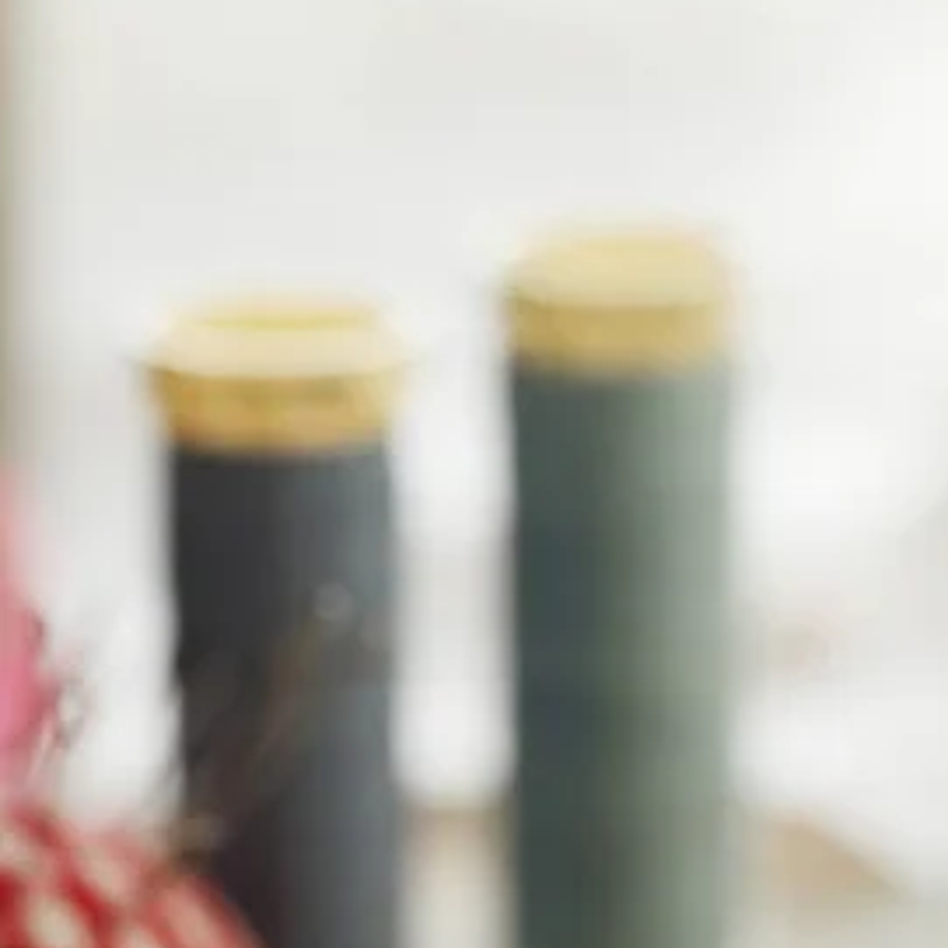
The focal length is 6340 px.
What is the distance between the spool of thread at pixel [295, 666] and the gold spool cap at pixel [278, 376], measured point to point? Use centimeters. Leave out the unit.
2.0
What is the distance between the point at [680, 494] and the point at [379, 362], measured point to point? Use centimeters. Leave out the unit.
3.0
What is the distance between the point at [292, 390] and the point at [379, 715], measured point to point? Use centimeters. Leave out the unit.
2.4
For this image, determine the depth of the point at [292, 390]. Use centimeters. Leave out the unit.
43.6
depth from camera for the spool of thread at pixel [295, 666]
Use centimeters. Leave out the unit.
43.9
Camera-to-gold spool cap at pixel [278, 376] range? Use centimeters. Leave out the unit.
43.6
